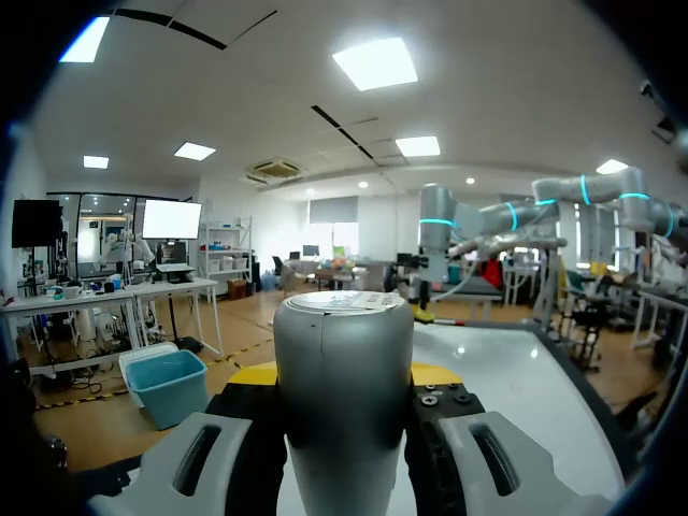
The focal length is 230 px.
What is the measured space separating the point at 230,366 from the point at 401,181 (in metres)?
4.362

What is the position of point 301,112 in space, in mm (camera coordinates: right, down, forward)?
(-565, -1814, 2198)

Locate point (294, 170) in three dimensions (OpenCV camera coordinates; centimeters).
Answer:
(-108.8, -187.9, 409.9)

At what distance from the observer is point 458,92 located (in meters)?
1.624

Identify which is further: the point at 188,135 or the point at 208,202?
the point at 208,202

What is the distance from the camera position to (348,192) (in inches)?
199.06

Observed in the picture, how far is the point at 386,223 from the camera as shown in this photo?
490.4 centimetres

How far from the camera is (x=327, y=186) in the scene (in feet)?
15.886

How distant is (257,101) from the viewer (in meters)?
1.855

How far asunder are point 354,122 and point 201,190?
3.434m

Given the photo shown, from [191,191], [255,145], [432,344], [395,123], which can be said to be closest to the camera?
[432,344]

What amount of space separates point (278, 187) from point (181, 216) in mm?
3474

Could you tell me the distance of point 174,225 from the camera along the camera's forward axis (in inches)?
63.85

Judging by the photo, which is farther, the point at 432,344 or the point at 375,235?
the point at 375,235

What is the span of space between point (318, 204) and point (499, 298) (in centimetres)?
482.9

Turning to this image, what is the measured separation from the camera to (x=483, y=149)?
2.741m

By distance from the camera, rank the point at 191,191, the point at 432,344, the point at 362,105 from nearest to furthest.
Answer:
the point at 432,344, the point at 362,105, the point at 191,191

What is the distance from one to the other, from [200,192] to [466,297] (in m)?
4.887

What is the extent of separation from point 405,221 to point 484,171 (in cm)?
202.0

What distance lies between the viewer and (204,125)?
6.759 feet

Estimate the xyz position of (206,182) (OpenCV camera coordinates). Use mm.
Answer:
(-3017, -1779, 3901)

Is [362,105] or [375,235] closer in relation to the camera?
[362,105]

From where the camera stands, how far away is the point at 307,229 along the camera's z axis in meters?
5.625
